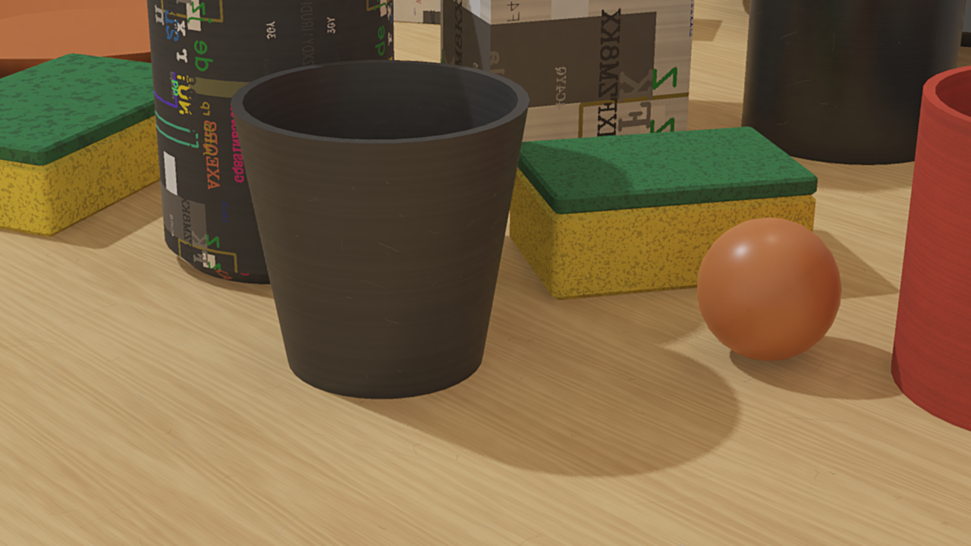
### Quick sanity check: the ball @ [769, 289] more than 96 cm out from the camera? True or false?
False

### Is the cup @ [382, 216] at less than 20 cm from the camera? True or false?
False

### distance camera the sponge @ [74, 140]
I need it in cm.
53.1

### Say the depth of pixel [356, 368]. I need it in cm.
41.8

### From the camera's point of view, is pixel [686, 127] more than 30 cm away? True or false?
True

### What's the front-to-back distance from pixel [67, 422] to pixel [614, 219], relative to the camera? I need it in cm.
6.8

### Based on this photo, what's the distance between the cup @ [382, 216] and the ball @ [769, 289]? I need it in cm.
10.7

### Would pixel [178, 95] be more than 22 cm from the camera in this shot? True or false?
True

